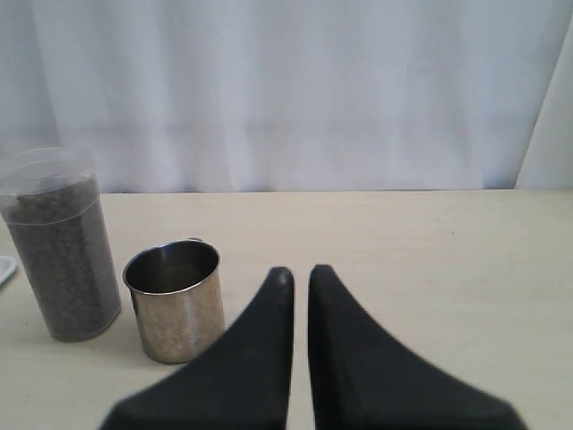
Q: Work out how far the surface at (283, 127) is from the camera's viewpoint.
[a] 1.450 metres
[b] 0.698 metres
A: [b] 0.698 metres
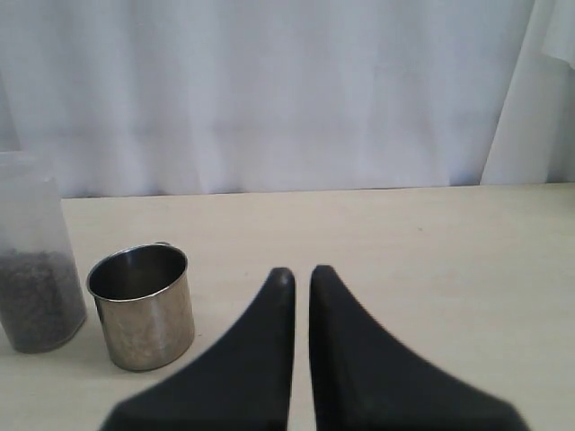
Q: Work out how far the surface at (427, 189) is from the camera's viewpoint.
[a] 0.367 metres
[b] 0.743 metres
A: [b] 0.743 metres
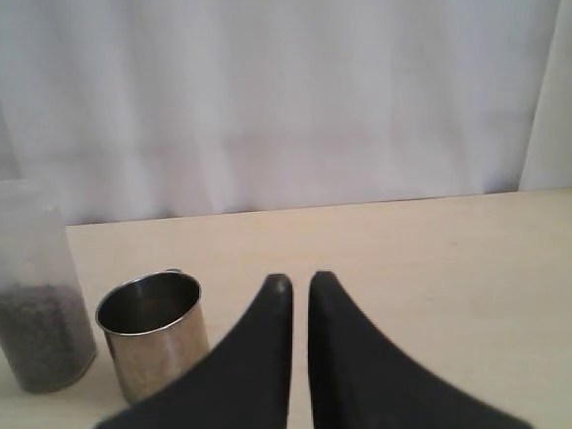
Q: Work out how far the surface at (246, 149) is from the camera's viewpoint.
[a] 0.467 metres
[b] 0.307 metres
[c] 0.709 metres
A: [c] 0.709 metres
